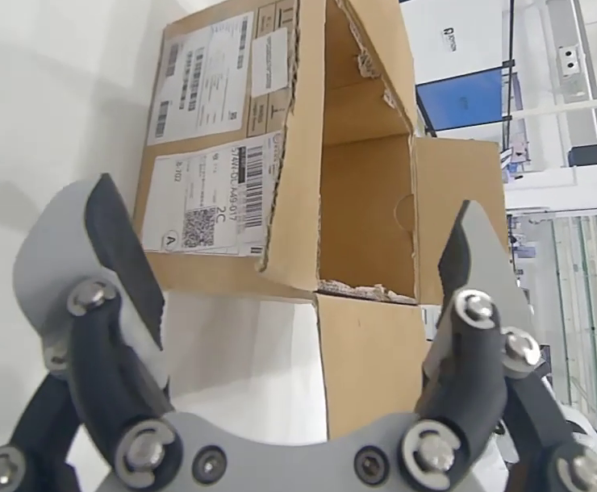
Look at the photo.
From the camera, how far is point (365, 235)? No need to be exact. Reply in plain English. Around 52 centimetres.
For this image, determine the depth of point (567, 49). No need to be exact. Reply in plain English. Depth: 496 centimetres.
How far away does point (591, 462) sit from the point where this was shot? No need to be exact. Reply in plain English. It's 7 centimetres away.
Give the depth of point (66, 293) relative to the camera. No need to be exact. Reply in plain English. The camera is 8 centimetres from point (66, 293).
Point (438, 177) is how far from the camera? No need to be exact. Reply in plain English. About 51 centimetres from the camera.
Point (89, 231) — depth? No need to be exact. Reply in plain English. It's roughly 9 centimetres from the lens.
